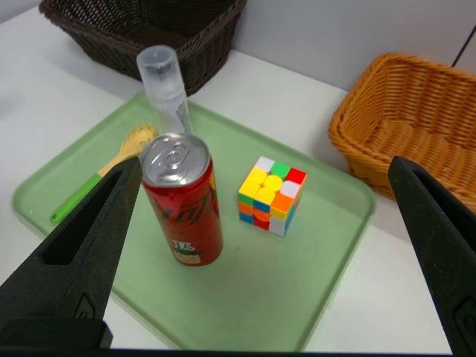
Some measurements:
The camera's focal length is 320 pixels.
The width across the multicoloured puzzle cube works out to 6 cm.
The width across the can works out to 5 cm.
